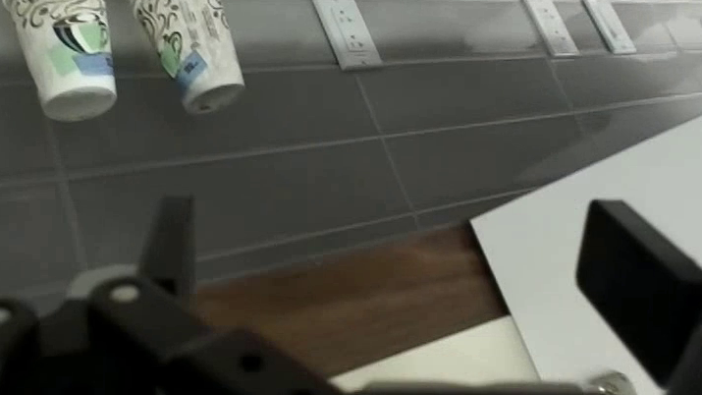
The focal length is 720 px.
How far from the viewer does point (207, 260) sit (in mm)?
717

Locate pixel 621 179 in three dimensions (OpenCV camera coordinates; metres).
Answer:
(0.141, -0.011, 0.406)

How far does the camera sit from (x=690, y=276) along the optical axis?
0.14m

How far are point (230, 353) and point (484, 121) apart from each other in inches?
39.72

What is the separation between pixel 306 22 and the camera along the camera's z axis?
3.068 feet

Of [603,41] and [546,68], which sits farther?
[603,41]

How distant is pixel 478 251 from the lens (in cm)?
43.1

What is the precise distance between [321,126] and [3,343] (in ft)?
2.59

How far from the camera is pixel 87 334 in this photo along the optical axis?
4.27 inches

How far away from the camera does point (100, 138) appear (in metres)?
0.69

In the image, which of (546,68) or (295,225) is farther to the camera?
(546,68)

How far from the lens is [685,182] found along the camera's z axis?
391mm

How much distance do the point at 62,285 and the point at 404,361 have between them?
37.7 cm

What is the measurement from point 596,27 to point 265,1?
28.92 inches

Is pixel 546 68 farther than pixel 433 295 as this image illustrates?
Yes

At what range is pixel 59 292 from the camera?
61.4 centimetres

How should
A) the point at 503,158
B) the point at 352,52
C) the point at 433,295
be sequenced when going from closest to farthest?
the point at 433,295 → the point at 352,52 → the point at 503,158

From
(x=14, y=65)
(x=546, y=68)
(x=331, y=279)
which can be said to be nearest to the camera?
(x=331, y=279)

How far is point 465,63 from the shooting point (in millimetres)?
1103

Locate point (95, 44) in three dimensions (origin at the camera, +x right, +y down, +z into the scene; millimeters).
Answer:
(-212, -127, 570)

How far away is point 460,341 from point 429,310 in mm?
24

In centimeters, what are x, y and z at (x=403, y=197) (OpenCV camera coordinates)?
(6.2, 0.0, 91.4)

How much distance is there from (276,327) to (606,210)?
0.656ft
